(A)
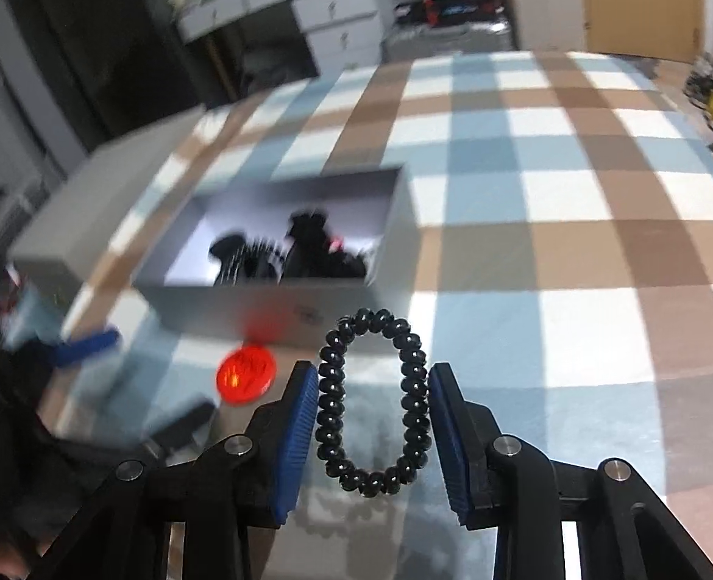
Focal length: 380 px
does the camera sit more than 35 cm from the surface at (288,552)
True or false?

false

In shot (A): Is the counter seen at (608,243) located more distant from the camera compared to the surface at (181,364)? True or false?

false

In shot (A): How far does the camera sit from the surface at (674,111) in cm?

27.7 cm

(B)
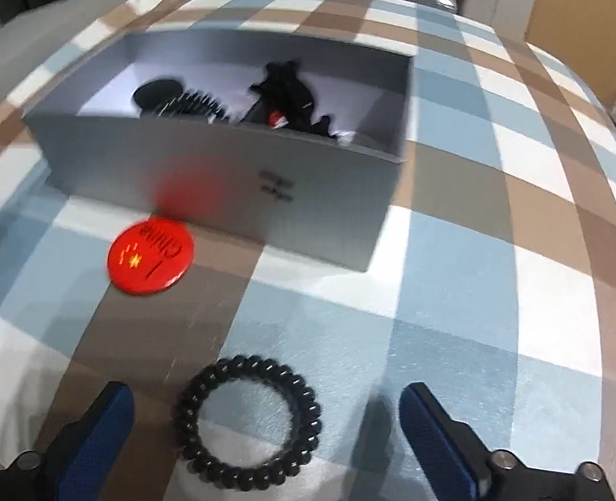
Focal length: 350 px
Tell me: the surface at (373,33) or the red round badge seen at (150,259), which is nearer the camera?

the red round badge seen at (150,259)

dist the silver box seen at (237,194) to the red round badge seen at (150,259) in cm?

5.0 cm

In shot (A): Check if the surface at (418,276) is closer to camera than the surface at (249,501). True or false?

false

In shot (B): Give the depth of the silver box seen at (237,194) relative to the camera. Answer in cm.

13.5 cm

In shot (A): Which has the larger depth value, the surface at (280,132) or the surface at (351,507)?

the surface at (280,132)

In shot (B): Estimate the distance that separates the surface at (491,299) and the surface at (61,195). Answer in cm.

24.6 cm

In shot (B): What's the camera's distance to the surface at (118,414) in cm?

8.5 cm

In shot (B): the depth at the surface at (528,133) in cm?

23.9 cm

